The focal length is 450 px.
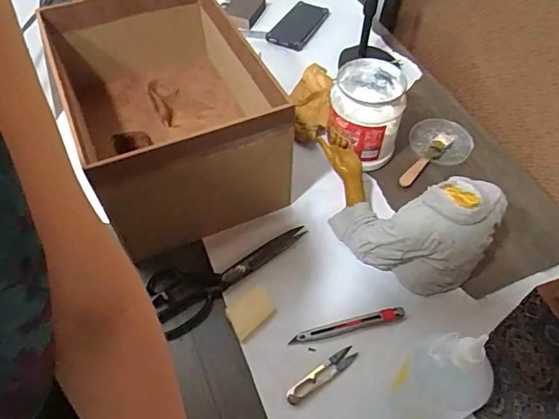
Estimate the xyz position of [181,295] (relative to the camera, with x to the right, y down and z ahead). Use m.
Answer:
(-0.130, 0.113, 0.594)

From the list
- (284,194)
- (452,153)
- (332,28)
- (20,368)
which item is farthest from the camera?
(332,28)

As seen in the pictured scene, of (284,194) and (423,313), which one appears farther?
(284,194)

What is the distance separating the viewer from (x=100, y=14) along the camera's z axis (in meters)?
0.69

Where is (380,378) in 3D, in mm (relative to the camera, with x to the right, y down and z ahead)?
(121, 203, 539)

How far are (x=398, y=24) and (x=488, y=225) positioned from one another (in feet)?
1.81

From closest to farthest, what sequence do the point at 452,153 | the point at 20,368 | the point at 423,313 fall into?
the point at 20,368
the point at 423,313
the point at 452,153

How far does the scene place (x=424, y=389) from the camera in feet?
1.39

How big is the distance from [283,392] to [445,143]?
0.48 metres

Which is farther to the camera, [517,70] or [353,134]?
[517,70]

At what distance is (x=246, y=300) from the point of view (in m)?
0.59

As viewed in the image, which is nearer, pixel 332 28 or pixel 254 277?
pixel 254 277

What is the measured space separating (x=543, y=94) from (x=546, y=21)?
11.1cm

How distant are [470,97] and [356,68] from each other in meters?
0.29

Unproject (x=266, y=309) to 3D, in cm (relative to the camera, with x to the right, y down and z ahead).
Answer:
(-1.6, 13.1, 58.7)

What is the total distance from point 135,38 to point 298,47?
310 mm

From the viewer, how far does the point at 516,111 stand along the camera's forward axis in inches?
29.91

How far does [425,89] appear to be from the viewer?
83.5cm

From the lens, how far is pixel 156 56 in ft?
2.39

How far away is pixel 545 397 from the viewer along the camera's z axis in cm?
38.9

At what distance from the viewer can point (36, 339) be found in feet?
0.79

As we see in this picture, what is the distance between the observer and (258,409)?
20.56 inches

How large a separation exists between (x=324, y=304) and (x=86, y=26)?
0.55 m
